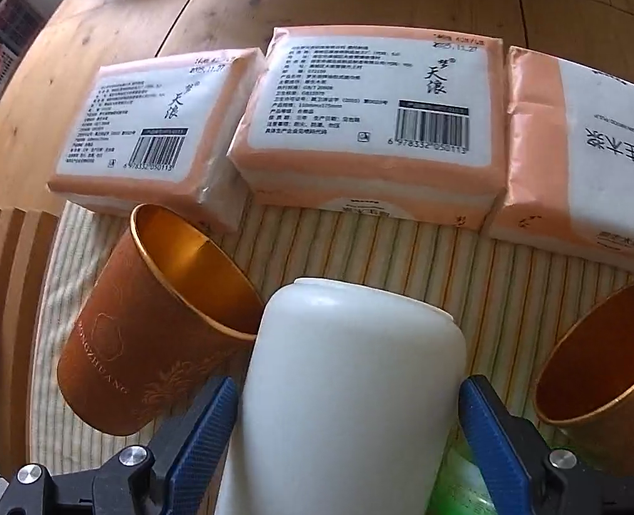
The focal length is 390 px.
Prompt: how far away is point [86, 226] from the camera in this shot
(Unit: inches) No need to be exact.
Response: 9 inches

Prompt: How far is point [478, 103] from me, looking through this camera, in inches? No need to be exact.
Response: 5 inches

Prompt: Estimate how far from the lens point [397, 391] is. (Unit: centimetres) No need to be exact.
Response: 10 centimetres

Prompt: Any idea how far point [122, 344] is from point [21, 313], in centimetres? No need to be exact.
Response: 22 centimetres

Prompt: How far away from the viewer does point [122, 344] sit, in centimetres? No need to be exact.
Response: 13 centimetres

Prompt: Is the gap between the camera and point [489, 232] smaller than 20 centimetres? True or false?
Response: true

